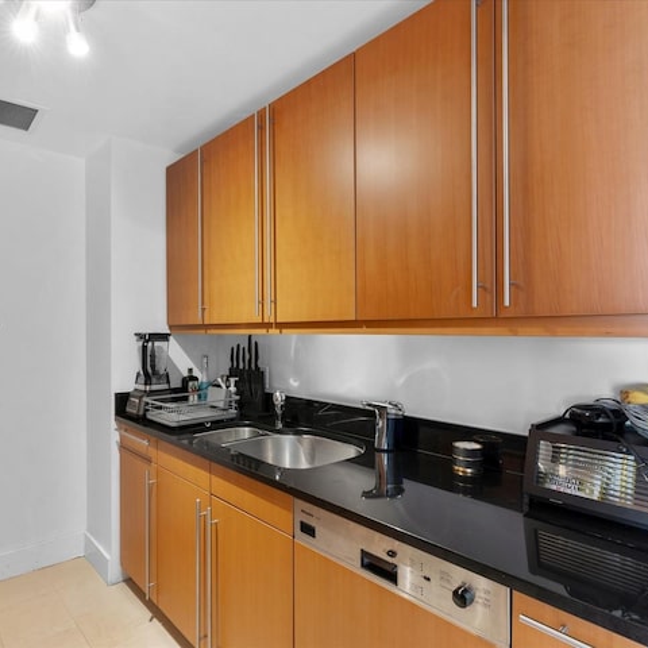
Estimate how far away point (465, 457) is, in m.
1.497
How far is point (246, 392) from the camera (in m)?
2.578
